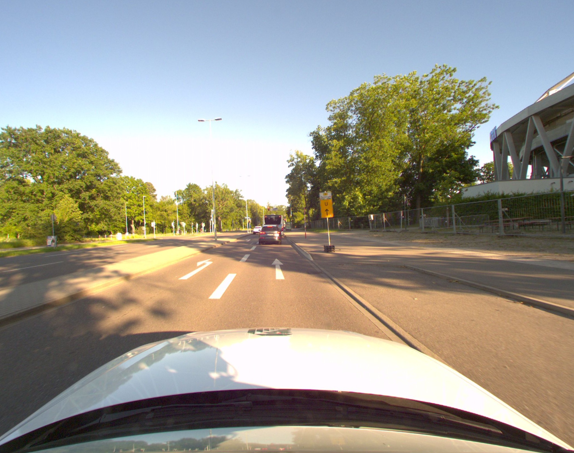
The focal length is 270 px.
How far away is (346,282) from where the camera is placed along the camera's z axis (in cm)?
716

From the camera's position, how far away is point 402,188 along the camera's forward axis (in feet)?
151

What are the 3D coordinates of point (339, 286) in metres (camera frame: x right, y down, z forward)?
(1.31, 1.49, 6.85)

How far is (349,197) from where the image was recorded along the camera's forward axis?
1664 inches

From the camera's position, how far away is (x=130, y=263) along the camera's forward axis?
995 cm

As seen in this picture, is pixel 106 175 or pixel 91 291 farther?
pixel 106 175

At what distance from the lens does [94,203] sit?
148 feet

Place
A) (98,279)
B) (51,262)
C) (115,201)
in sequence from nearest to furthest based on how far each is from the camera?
(98,279), (51,262), (115,201)

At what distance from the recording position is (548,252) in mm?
8874

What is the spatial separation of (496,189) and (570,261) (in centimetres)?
2041

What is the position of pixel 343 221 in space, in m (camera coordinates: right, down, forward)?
(9.04, -0.72, 43.98)

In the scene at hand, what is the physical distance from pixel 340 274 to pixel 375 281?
1385 mm

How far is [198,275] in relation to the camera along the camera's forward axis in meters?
8.26

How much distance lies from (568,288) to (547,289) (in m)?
0.35

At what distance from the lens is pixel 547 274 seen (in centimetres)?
613

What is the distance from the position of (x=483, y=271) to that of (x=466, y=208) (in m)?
22.3

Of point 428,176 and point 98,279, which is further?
point 428,176

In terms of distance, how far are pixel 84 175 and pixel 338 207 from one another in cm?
4270

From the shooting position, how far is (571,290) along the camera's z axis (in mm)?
4901

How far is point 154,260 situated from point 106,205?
45.6m

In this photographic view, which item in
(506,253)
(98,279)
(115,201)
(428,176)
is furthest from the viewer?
(115,201)

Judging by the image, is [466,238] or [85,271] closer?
[85,271]

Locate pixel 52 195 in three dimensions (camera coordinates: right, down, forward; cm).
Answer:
(-3905, -512, 4120)
